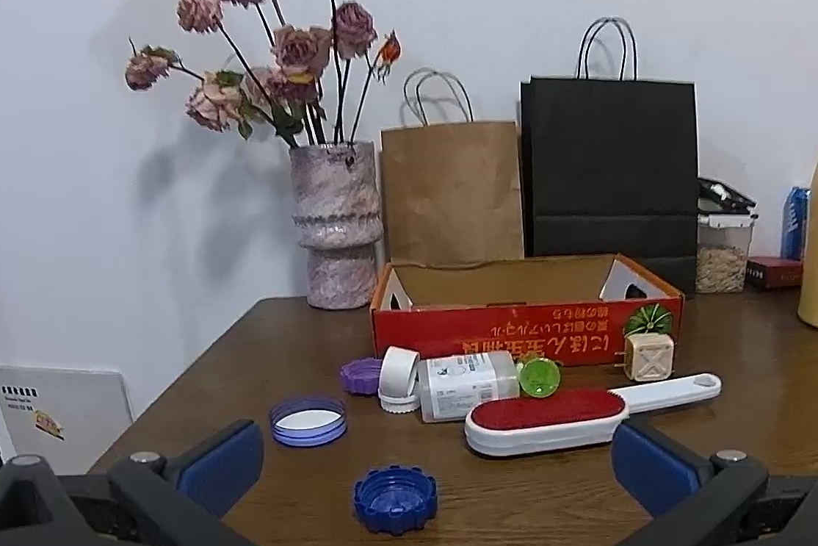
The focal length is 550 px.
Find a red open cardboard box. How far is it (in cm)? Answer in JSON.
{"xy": [527, 324], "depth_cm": 55.4}
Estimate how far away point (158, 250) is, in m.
0.914
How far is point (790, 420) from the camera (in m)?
0.410
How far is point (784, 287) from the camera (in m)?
0.801
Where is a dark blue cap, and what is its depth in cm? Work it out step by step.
Location: (395, 500)
Edge pixels: (352, 500), (438, 500)
Apparent size = 438 − 352 = 86 px
Actual size ≈ 5.4 cm
Distance from the camera = focal length × actual size / apparent size = 550 × 5.4 / 86 = 34.5 cm
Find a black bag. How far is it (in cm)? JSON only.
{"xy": [612, 173], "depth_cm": 75.7}
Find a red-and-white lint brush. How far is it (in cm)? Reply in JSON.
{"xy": [578, 412], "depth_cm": 41.2}
